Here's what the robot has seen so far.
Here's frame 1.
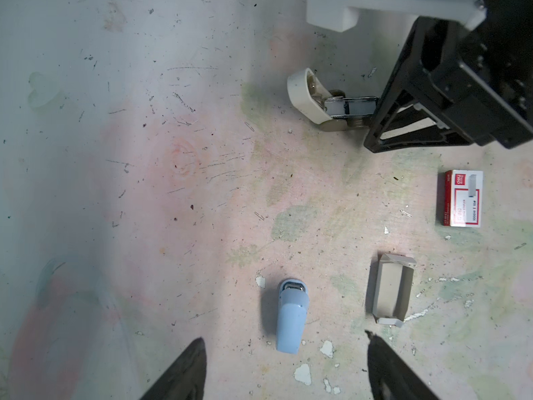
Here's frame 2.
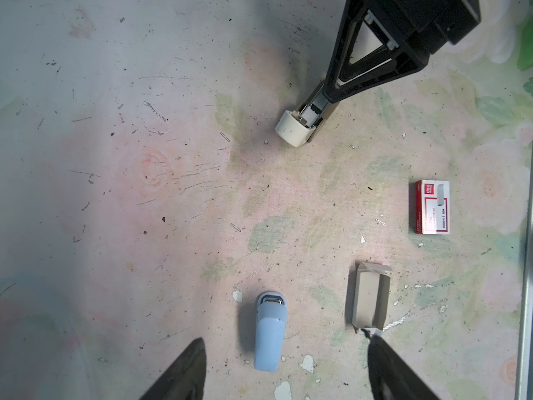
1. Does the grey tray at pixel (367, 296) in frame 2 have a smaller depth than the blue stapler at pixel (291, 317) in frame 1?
no
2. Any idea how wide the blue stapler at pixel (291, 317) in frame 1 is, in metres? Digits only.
0.026
